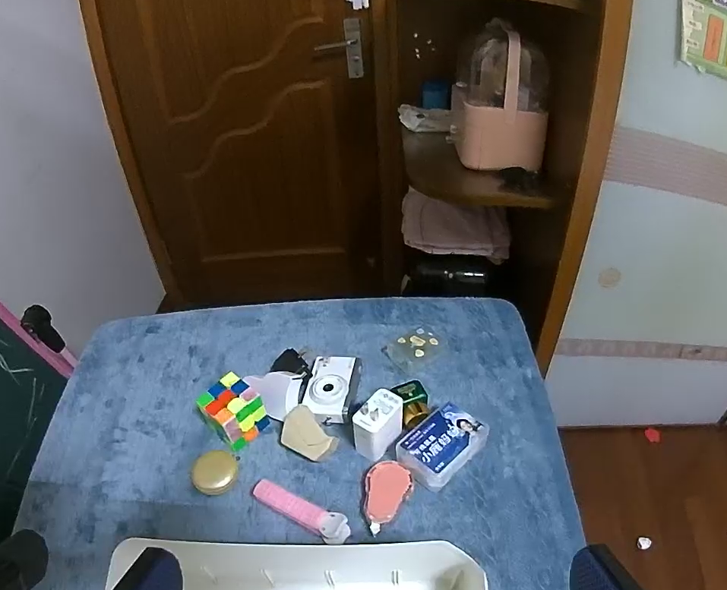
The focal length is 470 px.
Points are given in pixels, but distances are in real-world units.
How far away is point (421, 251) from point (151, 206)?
0.942 metres

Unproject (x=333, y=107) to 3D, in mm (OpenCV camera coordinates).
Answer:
(-89, -558, 1305)

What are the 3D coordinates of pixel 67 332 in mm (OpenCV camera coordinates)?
(-805, 55, 1105)

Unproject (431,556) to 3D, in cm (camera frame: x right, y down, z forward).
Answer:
(5.3, 20.1, 32.1)

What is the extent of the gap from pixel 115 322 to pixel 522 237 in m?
0.876

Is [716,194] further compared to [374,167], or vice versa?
[374,167]

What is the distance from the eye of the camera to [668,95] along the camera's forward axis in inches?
24.77

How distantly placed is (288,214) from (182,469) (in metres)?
1.168

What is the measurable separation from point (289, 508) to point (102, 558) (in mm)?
220

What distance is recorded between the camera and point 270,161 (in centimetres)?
141.9

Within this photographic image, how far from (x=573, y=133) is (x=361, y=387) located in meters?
0.588

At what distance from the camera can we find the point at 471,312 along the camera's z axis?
0.632 meters

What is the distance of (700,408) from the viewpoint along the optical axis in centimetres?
112.9

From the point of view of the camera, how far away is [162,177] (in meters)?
1.437

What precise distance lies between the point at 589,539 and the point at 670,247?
72.2cm

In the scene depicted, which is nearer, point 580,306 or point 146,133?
point 580,306

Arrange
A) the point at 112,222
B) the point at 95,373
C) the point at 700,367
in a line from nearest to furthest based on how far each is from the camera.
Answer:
the point at 95,373, the point at 700,367, the point at 112,222

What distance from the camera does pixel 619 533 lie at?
94.6cm

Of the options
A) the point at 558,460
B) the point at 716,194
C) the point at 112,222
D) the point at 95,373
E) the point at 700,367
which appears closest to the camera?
the point at 558,460

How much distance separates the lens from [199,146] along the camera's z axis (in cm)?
138.1

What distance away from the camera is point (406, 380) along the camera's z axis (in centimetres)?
54.3

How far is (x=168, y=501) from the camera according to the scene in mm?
431

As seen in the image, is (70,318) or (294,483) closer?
(294,483)
